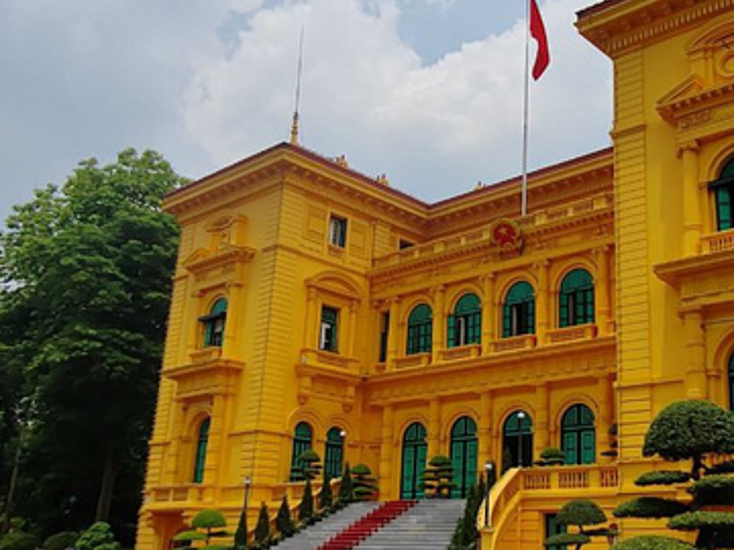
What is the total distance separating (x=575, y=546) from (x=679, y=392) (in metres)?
5.00

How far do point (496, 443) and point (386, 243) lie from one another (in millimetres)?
10763

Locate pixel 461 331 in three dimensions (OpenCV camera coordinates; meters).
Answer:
(3.61, 2.11, 33.20)

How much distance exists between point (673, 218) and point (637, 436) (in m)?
5.90

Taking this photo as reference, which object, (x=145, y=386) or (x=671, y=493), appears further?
(x=145, y=386)

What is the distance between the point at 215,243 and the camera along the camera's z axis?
3651 centimetres

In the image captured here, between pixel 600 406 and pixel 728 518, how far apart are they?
18182 millimetres

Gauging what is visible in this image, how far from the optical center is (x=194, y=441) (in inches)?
1370

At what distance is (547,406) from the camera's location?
2893 cm

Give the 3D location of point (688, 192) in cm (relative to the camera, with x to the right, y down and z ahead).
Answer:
(845, -219, 2244)

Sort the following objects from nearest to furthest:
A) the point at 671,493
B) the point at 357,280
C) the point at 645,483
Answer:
1. the point at 645,483
2. the point at 671,493
3. the point at 357,280

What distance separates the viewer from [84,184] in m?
42.4

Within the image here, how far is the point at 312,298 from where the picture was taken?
34.3m

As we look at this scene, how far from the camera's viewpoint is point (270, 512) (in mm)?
31028

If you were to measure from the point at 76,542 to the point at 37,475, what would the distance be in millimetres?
6003

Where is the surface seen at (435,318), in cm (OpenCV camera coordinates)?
(265, 167, 3371)

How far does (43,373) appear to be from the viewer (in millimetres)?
38250

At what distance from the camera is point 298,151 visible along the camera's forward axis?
34.1 meters

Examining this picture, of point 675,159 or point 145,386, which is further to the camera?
point 145,386

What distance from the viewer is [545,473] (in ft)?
80.0

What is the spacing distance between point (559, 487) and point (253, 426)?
12.2m

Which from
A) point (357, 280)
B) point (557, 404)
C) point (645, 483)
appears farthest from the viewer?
point (357, 280)
